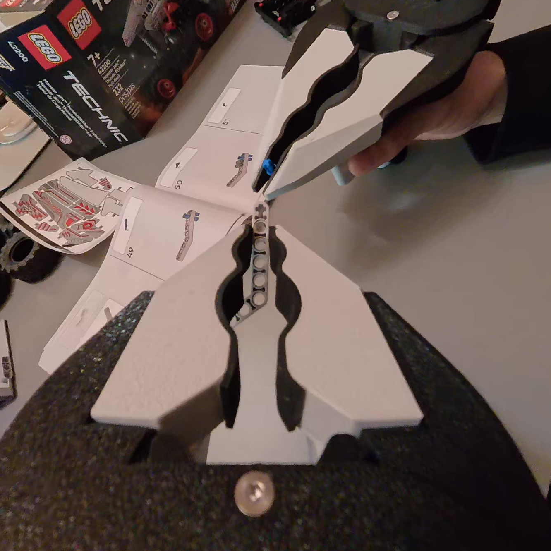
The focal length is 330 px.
Prompt: More than 10 centimetres between the camera and the grey table @ (441, 255)? True or false?
Response: true

Prompt: What's the spatial distance between the point at (177, 537) and the light grey angled lego beam @ (258, 264)?
Response: 10.4 centimetres

Prompt: The blue pin @ (267, 165) — depth?
Response: 15.7 centimetres

Prompt: I want to know how far the light grey angled lego beam @ (258, 264) is from the camera.
Response: 14.2 centimetres

